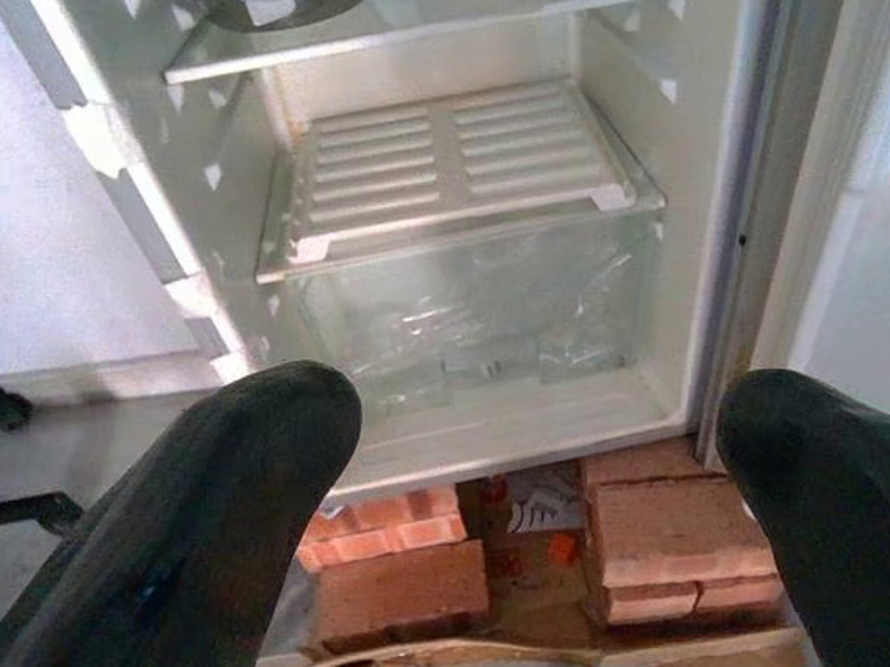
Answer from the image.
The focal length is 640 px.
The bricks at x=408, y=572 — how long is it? approximately 20.8 cm
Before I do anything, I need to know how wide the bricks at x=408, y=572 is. approximately 8.8 cm
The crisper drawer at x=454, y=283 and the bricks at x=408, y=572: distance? approximately 37.2 cm
